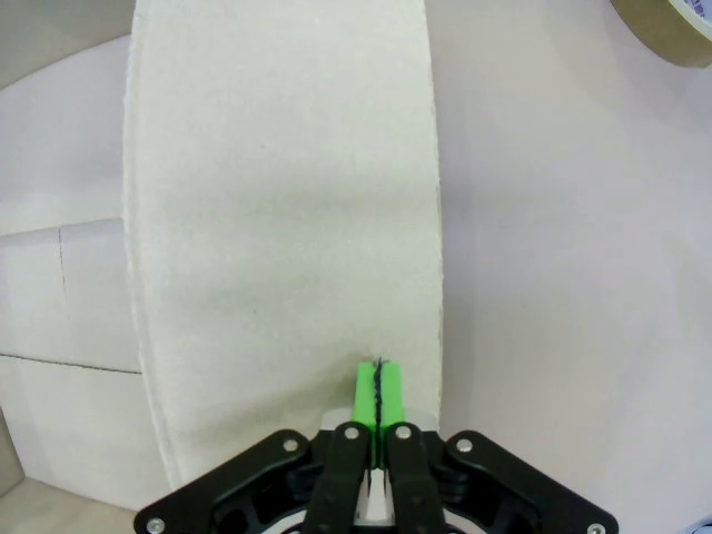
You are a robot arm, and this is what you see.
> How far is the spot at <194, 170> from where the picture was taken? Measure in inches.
Looks like 4.4 inches.
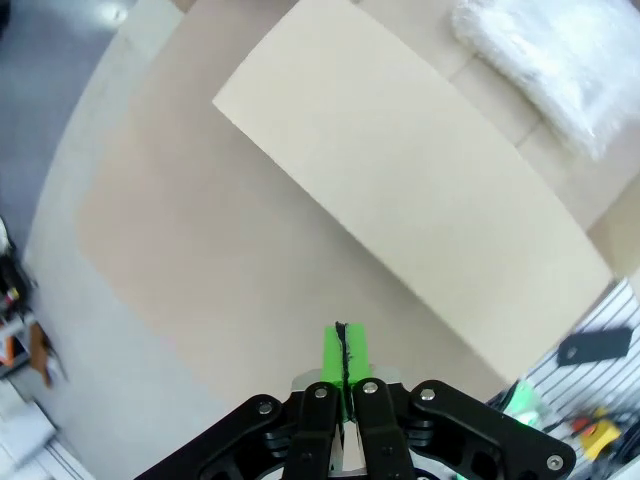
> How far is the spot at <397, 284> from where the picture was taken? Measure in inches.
Looks like 15.1 inches.
